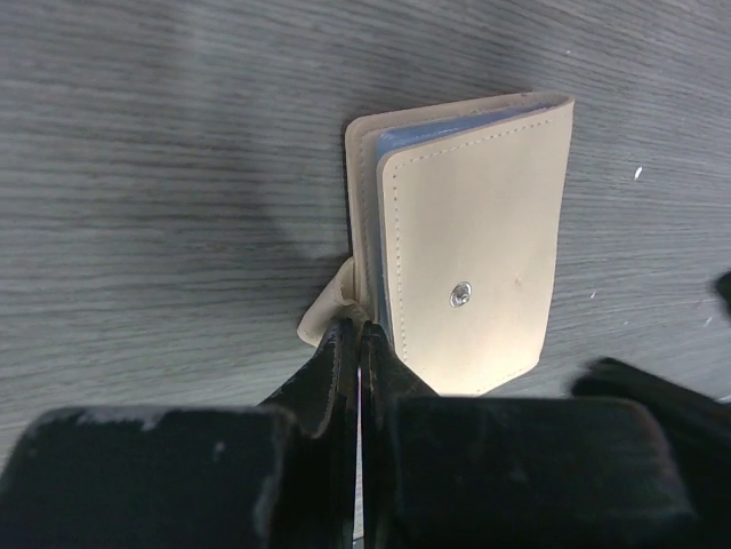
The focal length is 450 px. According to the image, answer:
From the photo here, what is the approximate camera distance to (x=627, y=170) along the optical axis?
0.20m

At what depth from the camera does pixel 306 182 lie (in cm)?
12.6

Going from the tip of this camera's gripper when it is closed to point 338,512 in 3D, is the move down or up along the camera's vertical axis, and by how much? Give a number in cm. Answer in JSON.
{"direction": "down", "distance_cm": 1.8}

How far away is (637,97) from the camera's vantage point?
6.96 inches

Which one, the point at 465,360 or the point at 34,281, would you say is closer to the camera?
the point at 34,281

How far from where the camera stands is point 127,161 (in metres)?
0.10

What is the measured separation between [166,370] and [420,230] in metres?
0.08

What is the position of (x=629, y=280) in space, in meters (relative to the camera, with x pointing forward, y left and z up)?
(0.237, -0.140, -0.002)

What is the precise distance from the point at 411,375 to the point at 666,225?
20.5 centimetres

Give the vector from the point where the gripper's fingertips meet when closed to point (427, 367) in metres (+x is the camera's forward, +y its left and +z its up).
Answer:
(0.001, -0.024, -0.012)

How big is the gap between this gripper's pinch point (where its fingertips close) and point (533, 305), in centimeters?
6.8

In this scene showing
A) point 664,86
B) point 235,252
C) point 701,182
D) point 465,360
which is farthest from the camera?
point 701,182

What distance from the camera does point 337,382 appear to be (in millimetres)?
92

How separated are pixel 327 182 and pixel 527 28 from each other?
0.261 feet

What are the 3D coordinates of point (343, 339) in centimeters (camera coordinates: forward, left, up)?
(12.4, 0.6, -1.7)

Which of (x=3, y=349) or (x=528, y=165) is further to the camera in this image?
(x=528, y=165)

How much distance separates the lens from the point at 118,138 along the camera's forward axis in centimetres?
10.0

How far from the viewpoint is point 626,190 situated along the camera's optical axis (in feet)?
0.66

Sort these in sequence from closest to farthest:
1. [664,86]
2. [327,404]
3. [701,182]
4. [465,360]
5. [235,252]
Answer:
[327,404] < [235,252] < [465,360] < [664,86] < [701,182]

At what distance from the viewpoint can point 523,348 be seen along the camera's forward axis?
0.17 metres

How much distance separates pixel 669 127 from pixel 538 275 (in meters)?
0.10

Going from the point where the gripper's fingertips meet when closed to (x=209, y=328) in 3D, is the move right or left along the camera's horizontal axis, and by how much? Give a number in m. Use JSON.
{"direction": "left", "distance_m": 0.043}

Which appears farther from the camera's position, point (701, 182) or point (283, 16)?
point (701, 182)

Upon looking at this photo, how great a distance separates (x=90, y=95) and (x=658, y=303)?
294mm

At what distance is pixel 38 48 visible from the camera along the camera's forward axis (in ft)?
0.28

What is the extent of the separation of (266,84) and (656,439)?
10.7 cm

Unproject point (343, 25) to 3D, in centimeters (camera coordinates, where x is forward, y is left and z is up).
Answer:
(11.2, 0.6, 6.3)
